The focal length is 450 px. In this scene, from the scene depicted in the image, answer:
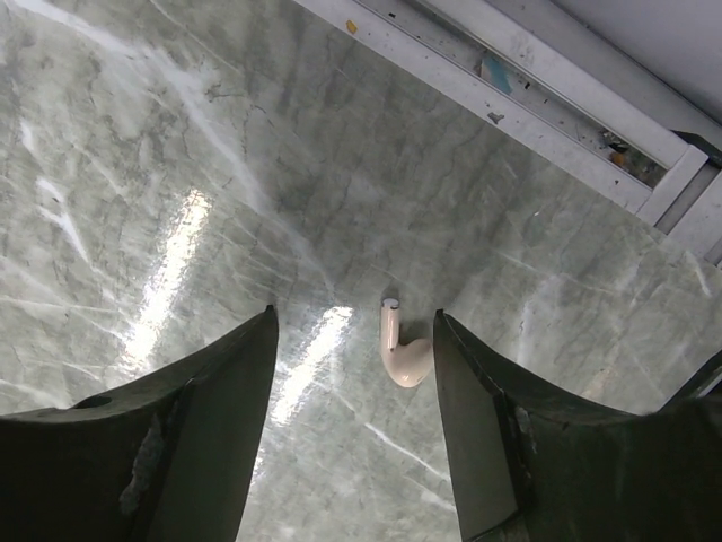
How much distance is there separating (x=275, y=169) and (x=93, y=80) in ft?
0.171

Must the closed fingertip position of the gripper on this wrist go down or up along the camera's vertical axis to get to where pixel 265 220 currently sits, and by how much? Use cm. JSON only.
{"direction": "up", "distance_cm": 3.3}

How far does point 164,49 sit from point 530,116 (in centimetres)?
11.4

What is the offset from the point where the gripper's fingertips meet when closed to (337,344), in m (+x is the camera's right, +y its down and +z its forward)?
(-0.006, 0.009, 0.009)

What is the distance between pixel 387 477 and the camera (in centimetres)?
18.9

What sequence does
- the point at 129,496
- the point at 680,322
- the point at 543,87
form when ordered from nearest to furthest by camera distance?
the point at 129,496, the point at 543,87, the point at 680,322

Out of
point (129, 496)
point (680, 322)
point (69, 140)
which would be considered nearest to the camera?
point (129, 496)

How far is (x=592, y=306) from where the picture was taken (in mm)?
162

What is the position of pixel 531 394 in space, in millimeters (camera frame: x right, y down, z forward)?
(30, 23, 81)

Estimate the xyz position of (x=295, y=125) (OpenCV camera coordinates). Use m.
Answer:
(-0.021, -0.041, 0.126)

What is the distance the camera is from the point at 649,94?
0.559 feet

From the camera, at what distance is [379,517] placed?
20.0 cm

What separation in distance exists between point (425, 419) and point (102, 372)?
0.121m

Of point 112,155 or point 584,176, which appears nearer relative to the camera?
point 112,155

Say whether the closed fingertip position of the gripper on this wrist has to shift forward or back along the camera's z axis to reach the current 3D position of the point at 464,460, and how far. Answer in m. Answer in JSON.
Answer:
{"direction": "back", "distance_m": 0.051}

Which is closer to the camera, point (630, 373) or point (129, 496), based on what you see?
point (129, 496)

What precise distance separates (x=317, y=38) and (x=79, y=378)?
13.8 cm

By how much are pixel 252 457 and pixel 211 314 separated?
5.1 centimetres

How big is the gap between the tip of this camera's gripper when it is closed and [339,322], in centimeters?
0.8

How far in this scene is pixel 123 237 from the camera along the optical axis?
0.135 meters

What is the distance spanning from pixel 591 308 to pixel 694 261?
0.040 metres

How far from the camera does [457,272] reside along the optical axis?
15.1 cm

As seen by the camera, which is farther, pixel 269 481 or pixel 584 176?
pixel 269 481

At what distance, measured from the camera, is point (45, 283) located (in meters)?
0.139

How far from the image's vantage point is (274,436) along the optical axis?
0.174 meters

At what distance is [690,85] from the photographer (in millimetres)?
173

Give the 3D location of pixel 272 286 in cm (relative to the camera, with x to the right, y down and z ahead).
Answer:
(-3.2, 0.6, 14.7)
